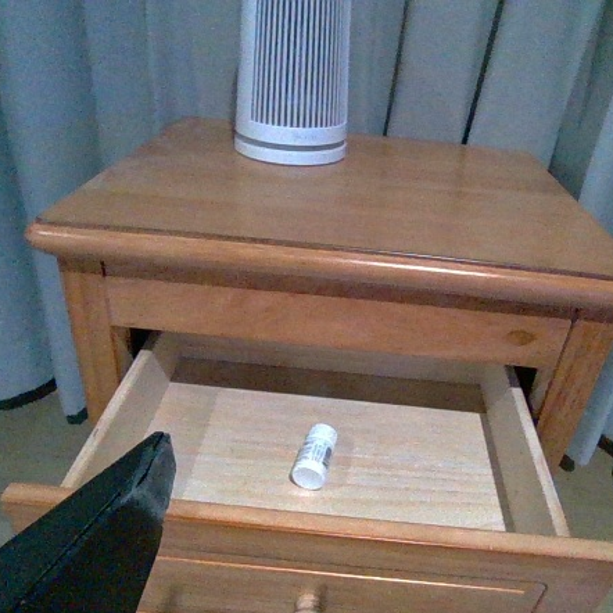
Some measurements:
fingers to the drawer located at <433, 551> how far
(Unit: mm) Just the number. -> 250
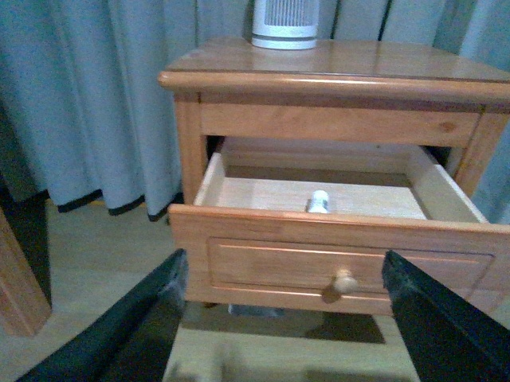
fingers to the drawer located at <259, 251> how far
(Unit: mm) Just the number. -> 256
